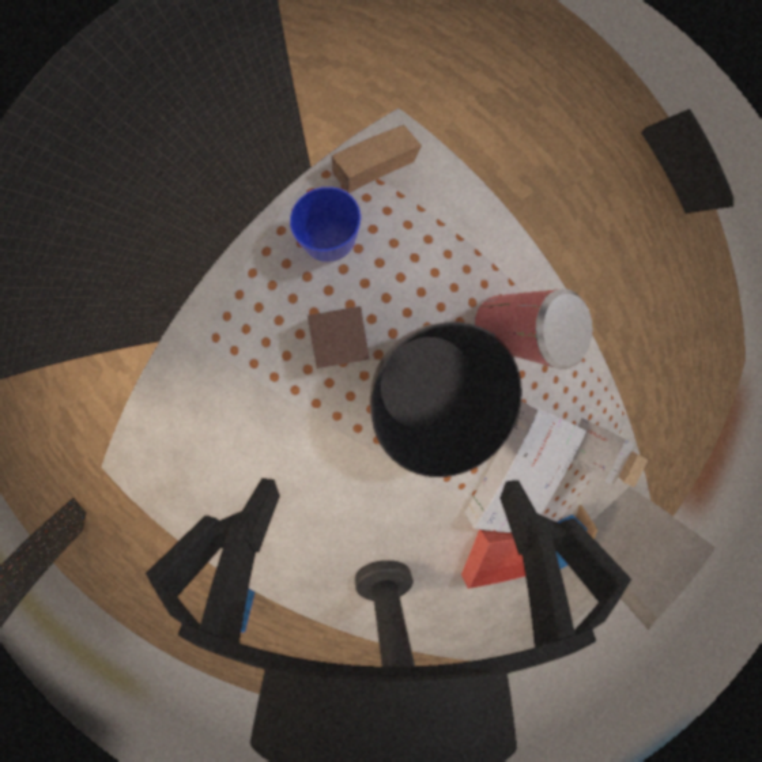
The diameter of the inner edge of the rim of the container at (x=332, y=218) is 57 mm.
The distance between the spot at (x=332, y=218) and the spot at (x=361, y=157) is 72 mm.
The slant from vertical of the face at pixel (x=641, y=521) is 0°.
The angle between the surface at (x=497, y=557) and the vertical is 90°.
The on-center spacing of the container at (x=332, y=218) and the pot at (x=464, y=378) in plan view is 192 mm.
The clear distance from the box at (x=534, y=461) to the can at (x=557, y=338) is 72 mm.
